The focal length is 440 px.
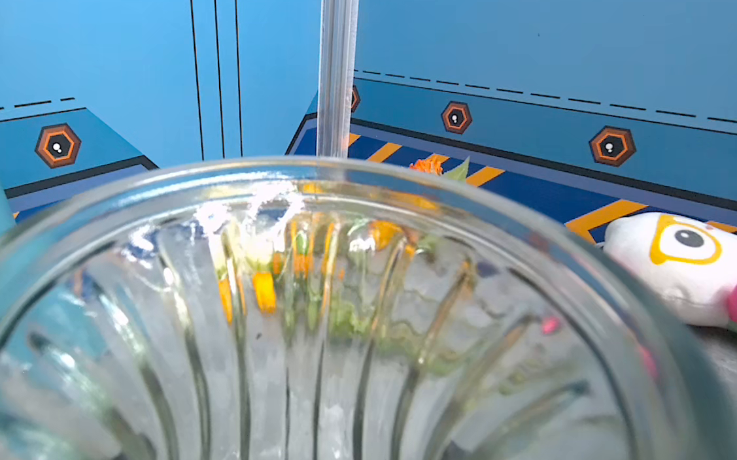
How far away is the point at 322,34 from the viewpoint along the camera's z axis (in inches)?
28.47

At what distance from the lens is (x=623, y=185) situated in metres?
0.598

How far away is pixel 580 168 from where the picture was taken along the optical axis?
0.616m

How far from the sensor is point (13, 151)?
388 mm

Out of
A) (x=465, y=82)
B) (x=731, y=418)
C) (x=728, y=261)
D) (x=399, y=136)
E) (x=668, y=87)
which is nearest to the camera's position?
(x=731, y=418)

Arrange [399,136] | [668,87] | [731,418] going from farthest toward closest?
[399,136] > [668,87] > [731,418]

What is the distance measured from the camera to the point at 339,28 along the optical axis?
2.350 ft

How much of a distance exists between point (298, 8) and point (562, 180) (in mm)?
442

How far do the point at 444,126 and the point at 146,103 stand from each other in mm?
430

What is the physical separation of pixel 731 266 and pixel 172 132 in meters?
0.580

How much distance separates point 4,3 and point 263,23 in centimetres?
33.1

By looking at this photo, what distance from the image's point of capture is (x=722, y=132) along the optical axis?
0.536 m

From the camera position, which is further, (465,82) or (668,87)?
(465,82)

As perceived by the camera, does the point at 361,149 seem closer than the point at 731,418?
No

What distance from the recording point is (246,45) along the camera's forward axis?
601 mm

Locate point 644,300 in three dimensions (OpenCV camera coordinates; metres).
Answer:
(0.047, 0.011, 0.086)

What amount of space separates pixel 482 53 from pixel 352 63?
217 mm

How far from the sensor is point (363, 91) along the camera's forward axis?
0.756 m

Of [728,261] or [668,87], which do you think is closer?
[728,261]

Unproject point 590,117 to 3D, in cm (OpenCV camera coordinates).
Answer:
(26.4, -13.1, 59.3)

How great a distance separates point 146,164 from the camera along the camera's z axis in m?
0.518

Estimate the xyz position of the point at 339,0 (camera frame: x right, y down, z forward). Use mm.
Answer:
(-53, -345, 699)

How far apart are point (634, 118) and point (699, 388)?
0.580 metres
